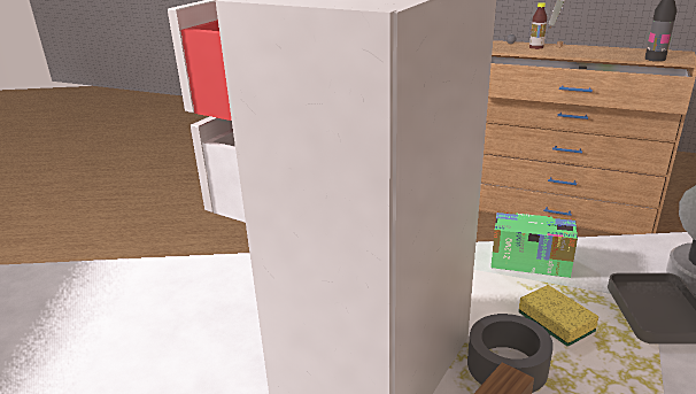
Calculate the distance from the tray @ (x=663, y=309) to the spot at (x=188, y=100). Answer in a sentence.
Answer: As the crow flies, the tray @ (x=663, y=309) to the spot at (x=188, y=100) is 75.4 cm.
Checking: how far is the spot at (x=287, y=191) from the spot at (x=383, y=371)? Answer in a sentence.
Answer: The spot at (x=287, y=191) and the spot at (x=383, y=371) are 21.7 cm apart.
The spot at (x=279, y=256) is how far from the spot at (x=455, y=183)? Answer in a sentence.
Answer: The direct distance between the spot at (x=455, y=183) and the spot at (x=279, y=256) works out to 21.0 cm.
Estimate, in the real 3D scene, the distance from the spot at (x=482, y=260) to the spot at (x=586, y=178). Answer in a sentence.
Answer: The real-world distance between the spot at (x=482, y=260) and the spot at (x=586, y=178) is approximately 176.0 cm.
